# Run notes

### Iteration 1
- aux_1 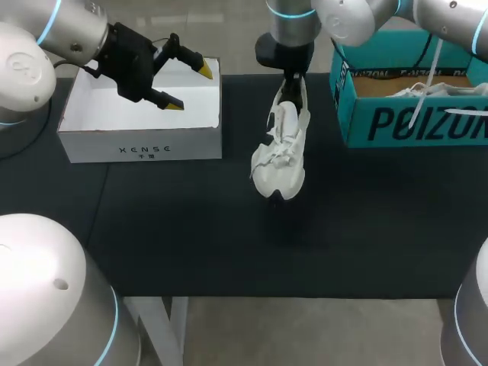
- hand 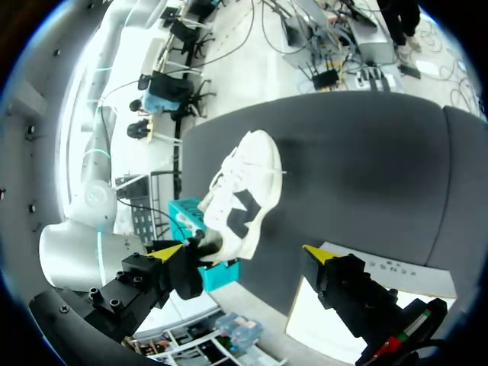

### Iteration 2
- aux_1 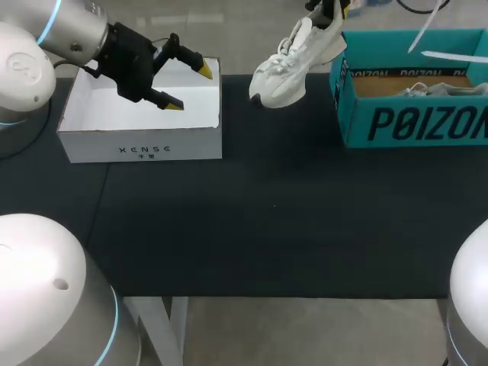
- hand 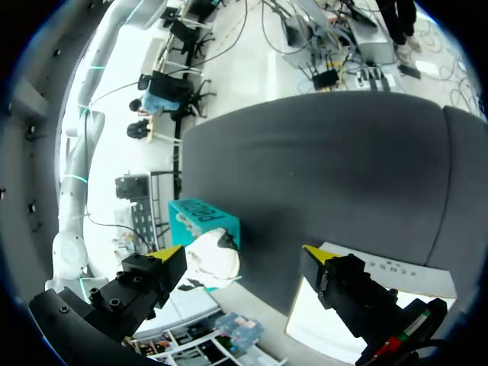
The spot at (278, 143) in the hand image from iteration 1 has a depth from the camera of 16.8 in.

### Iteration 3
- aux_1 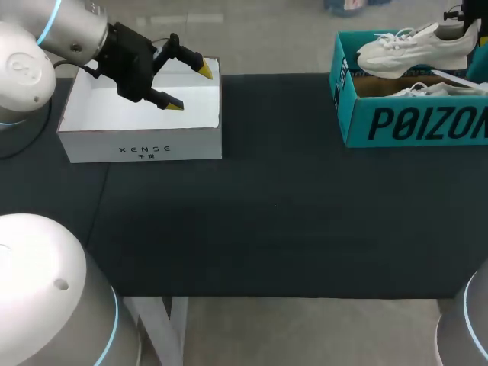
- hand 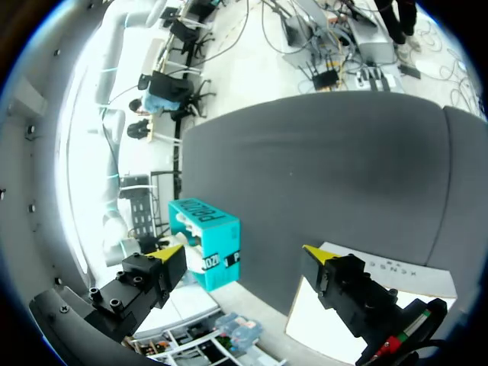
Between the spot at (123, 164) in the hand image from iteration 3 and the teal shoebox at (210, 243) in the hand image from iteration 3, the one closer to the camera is the teal shoebox at (210, 243) in the hand image from iteration 3.
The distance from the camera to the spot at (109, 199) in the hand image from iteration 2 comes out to 88.5 in.
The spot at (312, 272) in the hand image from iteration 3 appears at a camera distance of 3.6 in.
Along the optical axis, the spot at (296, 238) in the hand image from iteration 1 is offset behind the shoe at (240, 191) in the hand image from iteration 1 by 4.1 in.
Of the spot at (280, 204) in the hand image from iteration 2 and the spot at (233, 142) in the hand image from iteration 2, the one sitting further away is the spot at (233, 142) in the hand image from iteration 2.
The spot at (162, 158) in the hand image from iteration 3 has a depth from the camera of 113.8 in.
